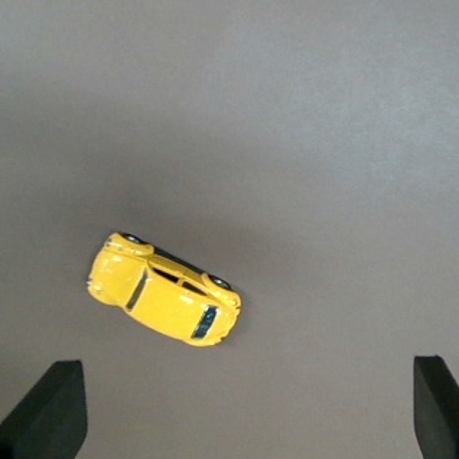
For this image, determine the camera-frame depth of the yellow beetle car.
36.6 cm
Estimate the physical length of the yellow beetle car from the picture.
10.3 cm
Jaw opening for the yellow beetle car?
4.9 cm
